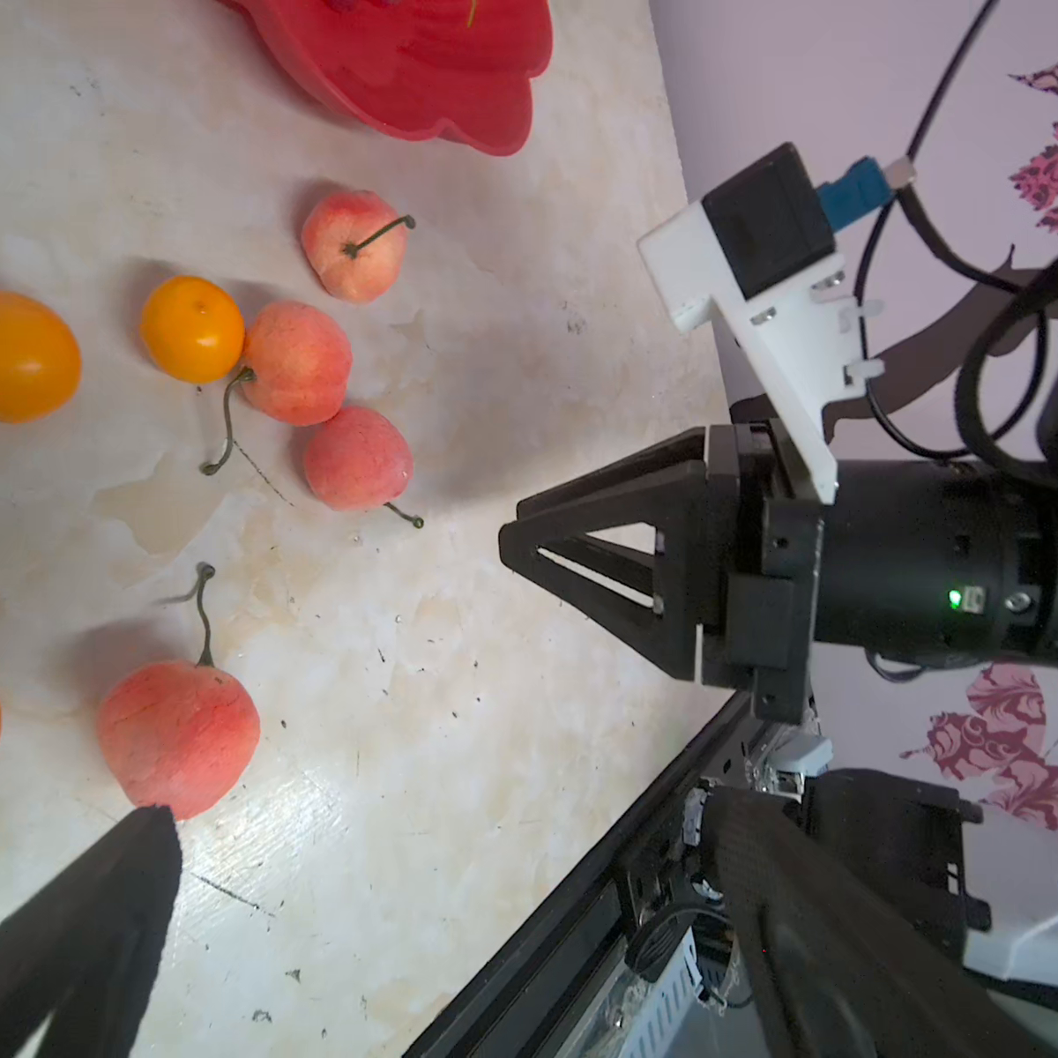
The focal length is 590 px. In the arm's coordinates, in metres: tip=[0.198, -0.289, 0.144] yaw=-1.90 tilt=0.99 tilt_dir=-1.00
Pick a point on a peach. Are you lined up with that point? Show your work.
Peach: pixel (178, 738)
Where the gripper would land, going straight down: (198, 774)
Gap right in the image ≈ -0.006 m
Gap up in the image ≈ 0.009 m
Image right, in the arm's axes = (cos(yaw), sin(yaw)) = (cos(-1.90), sin(-1.90)) = (-0.323, -0.946)
Image up, in the arm's axes = (-sin(yaw), cos(yaw)) = (0.946, -0.323)
Move = gap right × image right + gap up × image up = -0.006 × (-0.323, -0.946) + 0.009 × (0.946, -0.323) = (0.010, 0.003) m
New position = tip + move = (0.198, -0.289) + (0.010, 0.003) = (0.208, -0.286) m
Distance to move = √(0.010² + 0.003²) = 0.010 m
Lined up (within 0.02 m)? 0.010 < 0.02, so yes
